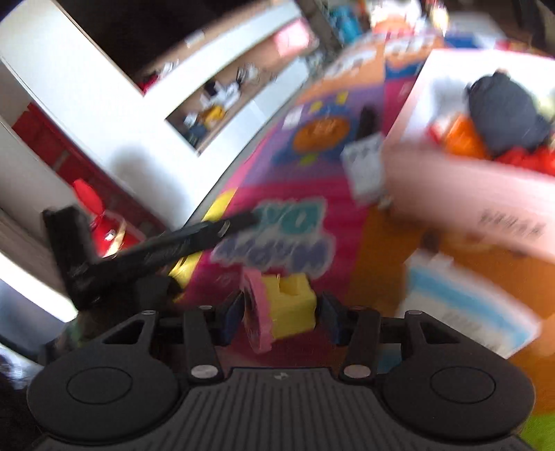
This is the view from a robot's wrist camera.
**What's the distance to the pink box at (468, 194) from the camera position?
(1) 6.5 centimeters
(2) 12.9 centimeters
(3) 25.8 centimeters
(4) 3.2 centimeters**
(2)

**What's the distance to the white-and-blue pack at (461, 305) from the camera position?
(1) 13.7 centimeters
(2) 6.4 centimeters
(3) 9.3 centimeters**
(1)

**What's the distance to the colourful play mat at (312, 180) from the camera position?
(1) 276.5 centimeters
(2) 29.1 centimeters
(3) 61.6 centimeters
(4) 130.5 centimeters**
(2)

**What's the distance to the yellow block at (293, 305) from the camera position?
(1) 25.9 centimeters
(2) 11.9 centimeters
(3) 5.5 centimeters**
(2)

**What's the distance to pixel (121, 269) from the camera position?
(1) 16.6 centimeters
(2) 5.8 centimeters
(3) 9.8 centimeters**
(1)

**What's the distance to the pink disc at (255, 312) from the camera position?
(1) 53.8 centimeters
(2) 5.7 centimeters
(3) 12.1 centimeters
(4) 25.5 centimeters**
(3)

